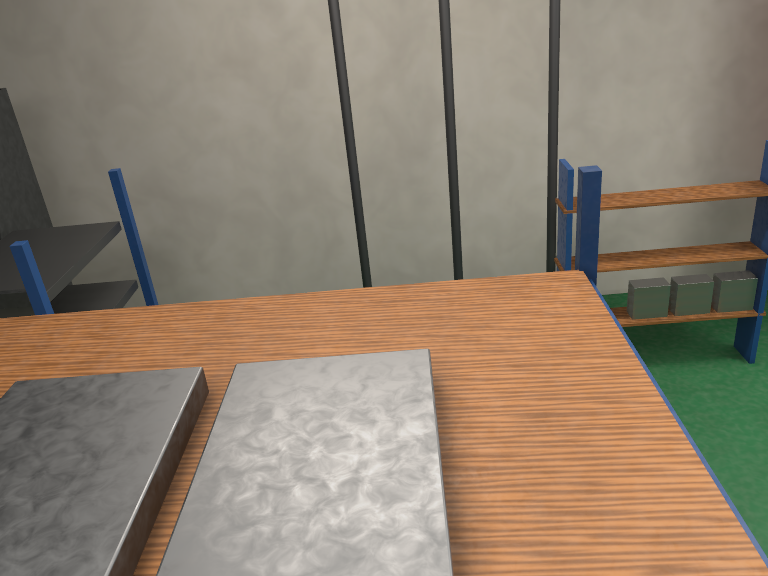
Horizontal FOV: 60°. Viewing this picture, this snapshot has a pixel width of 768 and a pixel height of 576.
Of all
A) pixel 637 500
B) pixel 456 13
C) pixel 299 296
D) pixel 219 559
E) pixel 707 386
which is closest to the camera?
pixel 219 559

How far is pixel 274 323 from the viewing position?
8.088 feet

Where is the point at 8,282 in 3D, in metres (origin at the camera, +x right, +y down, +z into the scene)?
(-2.002, -0.029, 3.550)

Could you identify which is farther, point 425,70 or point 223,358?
point 425,70

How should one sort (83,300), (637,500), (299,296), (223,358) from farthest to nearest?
(83,300) → (299,296) → (223,358) → (637,500)

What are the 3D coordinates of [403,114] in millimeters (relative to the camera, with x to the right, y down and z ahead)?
(156, -1392, 5343)

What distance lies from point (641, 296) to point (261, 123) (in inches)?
126.28

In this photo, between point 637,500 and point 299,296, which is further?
point 299,296

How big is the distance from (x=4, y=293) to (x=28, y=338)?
83.6 centimetres

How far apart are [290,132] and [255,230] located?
92.5 cm

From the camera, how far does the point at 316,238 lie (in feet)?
19.105

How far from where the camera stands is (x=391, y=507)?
144.6cm

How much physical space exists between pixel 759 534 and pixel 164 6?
5206 mm

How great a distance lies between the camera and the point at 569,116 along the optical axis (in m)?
5.341

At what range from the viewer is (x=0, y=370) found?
7.710ft

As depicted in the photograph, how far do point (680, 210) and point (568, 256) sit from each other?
5.859ft

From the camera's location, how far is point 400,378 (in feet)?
6.188

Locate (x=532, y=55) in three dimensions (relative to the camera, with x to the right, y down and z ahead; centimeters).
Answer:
(114.6, -179.4, 513.7)

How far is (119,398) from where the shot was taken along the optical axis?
1934mm

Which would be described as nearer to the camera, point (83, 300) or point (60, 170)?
point (83, 300)

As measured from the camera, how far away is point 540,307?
237.9 cm

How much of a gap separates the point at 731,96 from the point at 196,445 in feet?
16.753

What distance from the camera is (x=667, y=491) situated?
1.543 metres
